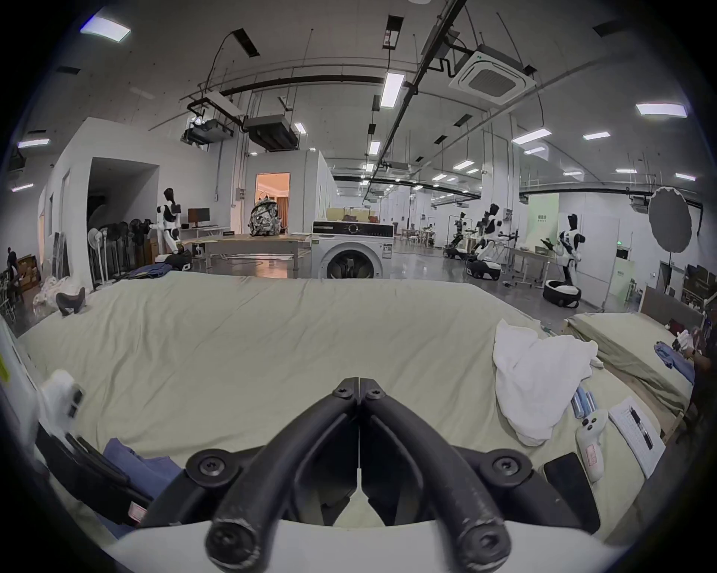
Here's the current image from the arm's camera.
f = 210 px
Which of point x=281, y=172 and point x=207, y=246 is at the greater distance from the camera?
[A] point x=207, y=246 [B] point x=281, y=172
[B] point x=281, y=172
Point x=391, y=383 is how far from the camera?
[A] 0.35 m [B] 0.75 m [C] 0.52 m [D] 0.24 m
[A] 0.35 m
So how far away from us is point x=184, y=233 in this picture?
[A] 4.20 m [B] 15.36 m [C] 29.35 m [D] 8.04 m
[A] 4.20 m
Tell me by how much point x=433, y=187 is farther from the camera than point x=233, y=239.
[A] 13.79 m [B] 5.53 m [C] 8.73 m
[B] 5.53 m
